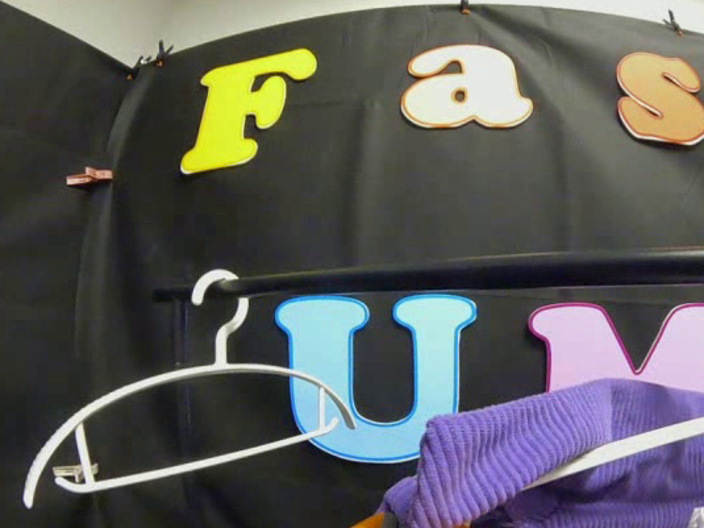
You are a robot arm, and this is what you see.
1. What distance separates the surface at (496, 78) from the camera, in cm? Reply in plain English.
In this image, the depth of the surface at (496, 78) is roughly 68.7 cm.
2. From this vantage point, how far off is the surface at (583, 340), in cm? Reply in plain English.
The depth of the surface at (583, 340) is 56.2 cm.
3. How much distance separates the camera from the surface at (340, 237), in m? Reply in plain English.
The surface at (340, 237) has a depth from the camera of 0.714 m.
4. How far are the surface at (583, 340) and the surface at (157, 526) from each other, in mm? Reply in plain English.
Measured in 3D, the distance from the surface at (583, 340) to the surface at (157, 526) is 1023 mm.
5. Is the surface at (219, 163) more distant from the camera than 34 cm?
yes
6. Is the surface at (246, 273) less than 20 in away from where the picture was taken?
no
